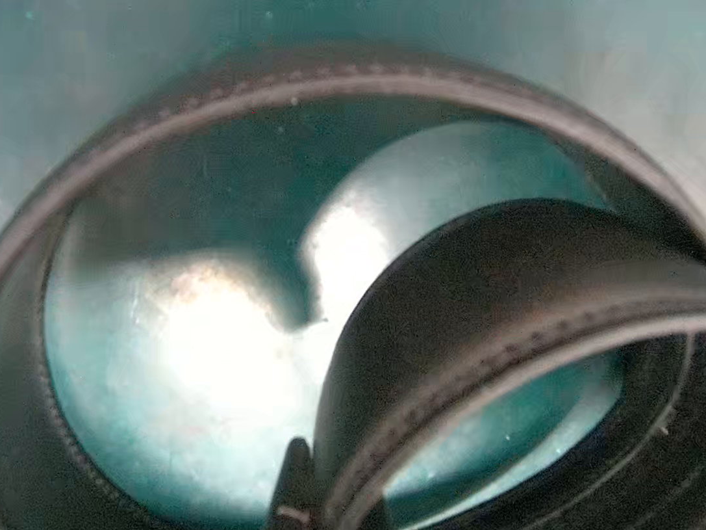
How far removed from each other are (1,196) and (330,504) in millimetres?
84

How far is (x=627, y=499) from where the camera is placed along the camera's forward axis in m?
0.128

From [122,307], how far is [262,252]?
0.118 feet

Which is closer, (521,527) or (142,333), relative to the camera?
(142,333)

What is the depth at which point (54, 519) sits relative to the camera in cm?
10.8

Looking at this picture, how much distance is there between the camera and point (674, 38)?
94 millimetres

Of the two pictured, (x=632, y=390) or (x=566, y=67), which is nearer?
(x=566, y=67)

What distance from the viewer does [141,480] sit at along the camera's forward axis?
127mm

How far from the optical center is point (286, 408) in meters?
0.125

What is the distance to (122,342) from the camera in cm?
10.4

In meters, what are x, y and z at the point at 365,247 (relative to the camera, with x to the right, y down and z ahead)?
(0.003, -0.004, 0.104)

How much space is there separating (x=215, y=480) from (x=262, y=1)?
12.3 centimetres

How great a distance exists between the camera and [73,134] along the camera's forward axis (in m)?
0.079

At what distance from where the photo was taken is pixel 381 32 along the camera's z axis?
0.268ft

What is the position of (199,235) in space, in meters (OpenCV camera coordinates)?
(-0.035, -0.006, 0.095)

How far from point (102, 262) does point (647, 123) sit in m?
0.126

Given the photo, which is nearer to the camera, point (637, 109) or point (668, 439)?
point (637, 109)
